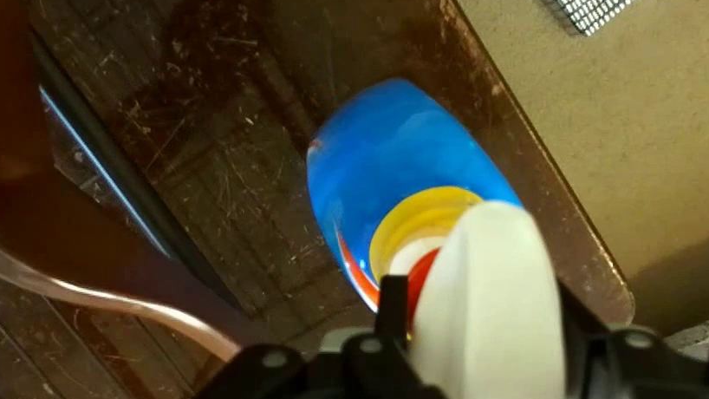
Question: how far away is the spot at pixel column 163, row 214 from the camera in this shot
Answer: 11.0 inches

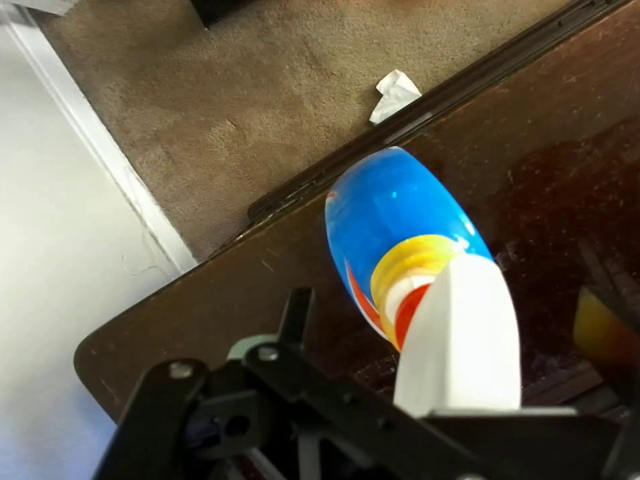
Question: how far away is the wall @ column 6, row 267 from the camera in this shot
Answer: 29.8 inches

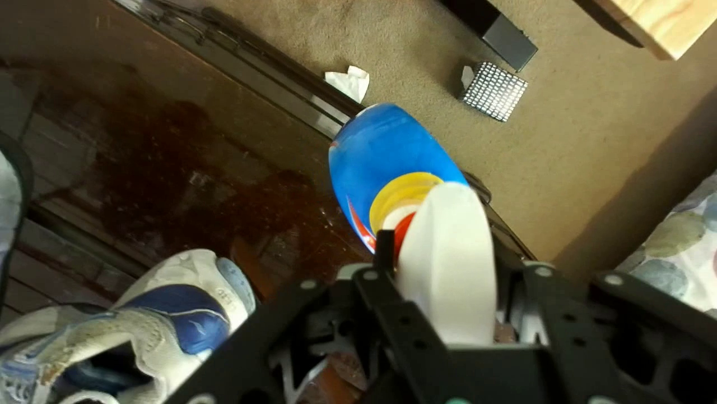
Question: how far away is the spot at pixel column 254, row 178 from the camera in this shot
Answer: 18.6 inches

